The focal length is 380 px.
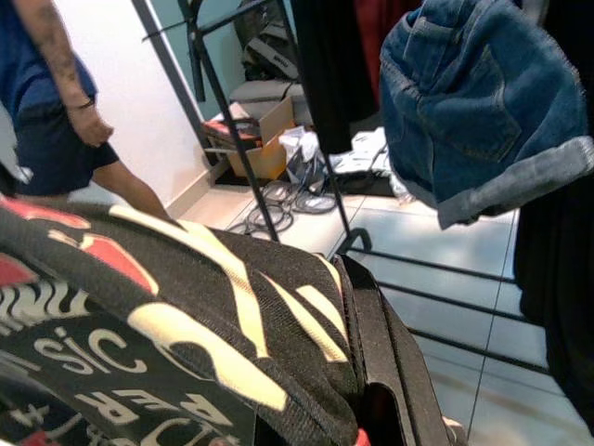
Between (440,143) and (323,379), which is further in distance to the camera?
(440,143)

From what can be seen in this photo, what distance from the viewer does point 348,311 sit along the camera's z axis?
0.080m

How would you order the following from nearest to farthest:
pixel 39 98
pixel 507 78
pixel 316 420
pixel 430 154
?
pixel 316 420, pixel 507 78, pixel 430 154, pixel 39 98

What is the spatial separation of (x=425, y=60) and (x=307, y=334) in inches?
17.29

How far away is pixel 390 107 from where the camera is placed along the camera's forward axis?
576 mm

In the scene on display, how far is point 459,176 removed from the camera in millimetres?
461

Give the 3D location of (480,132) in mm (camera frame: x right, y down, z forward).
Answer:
(194, -90, 398)

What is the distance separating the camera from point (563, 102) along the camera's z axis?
31.6cm

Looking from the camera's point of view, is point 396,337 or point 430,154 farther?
point 430,154

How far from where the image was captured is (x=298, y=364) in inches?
2.70

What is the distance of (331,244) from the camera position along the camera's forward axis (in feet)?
4.780

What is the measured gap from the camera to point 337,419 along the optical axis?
6.3 cm

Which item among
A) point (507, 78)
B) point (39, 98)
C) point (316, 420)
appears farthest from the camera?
point (39, 98)

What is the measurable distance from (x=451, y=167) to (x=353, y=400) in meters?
0.454

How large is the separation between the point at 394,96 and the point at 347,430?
51.3 centimetres

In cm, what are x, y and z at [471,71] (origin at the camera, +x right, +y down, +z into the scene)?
(18.4, -15.3, 39.4)

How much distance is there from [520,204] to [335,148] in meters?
0.379

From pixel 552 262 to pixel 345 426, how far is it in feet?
1.960

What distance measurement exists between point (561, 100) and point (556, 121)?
0.017 m

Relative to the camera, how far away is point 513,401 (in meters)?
0.862

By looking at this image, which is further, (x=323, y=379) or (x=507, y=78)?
(x=507, y=78)

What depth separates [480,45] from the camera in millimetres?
373

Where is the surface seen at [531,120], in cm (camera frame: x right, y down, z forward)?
(21.4, -8.9, 34.4)
